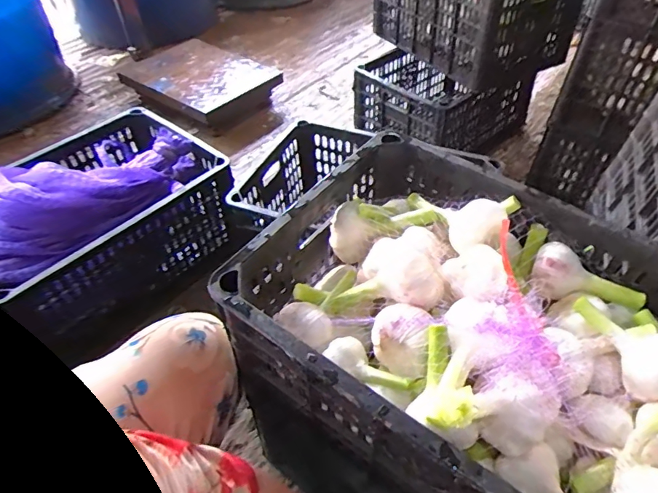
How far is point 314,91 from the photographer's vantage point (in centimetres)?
146.7

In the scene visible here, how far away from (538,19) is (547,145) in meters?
0.266

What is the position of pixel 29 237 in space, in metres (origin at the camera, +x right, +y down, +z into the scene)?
(-0.468, -0.014, 0.750)

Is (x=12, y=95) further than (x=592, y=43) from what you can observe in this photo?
Yes

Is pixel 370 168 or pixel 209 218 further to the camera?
pixel 209 218

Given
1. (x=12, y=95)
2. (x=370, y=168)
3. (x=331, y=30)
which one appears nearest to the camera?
(x=370, y=168)

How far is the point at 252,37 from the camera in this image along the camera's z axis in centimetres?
174.7

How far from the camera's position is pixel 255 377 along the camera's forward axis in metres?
0.487

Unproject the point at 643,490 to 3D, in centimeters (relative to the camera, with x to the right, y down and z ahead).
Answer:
(21.5, 16.7, 30.3)

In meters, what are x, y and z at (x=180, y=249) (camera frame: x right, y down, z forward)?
(-0.284, 0.006, 0.906)

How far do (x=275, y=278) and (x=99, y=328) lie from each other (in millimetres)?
477

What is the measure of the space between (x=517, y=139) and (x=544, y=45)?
0.272 metres

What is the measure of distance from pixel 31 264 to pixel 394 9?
100.6cm

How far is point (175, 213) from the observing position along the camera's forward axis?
0.834 metres

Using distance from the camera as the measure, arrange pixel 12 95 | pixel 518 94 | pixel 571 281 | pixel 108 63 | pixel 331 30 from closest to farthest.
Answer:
pixel 571 281, pixel 518 94, pixel 12 95, pixel 108 63, pixel 331 30

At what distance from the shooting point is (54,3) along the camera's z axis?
165.3cm

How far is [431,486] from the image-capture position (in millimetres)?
392

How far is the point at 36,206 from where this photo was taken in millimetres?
740

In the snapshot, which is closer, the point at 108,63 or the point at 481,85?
the point at 481,85

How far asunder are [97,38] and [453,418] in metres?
2.017

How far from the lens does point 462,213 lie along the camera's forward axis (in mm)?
463

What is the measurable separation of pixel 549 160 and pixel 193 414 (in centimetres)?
90.4

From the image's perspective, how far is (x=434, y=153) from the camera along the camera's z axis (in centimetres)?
51.7
